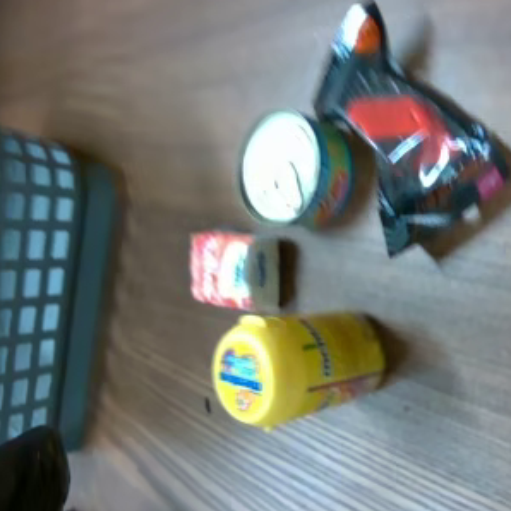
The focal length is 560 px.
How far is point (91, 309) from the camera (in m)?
0.558
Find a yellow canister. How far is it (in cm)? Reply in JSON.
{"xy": [297, 364], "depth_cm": 29.1}
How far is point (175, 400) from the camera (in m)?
0.478
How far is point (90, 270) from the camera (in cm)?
54.7
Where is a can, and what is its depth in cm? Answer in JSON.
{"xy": [297, 156], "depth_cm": 34.7}
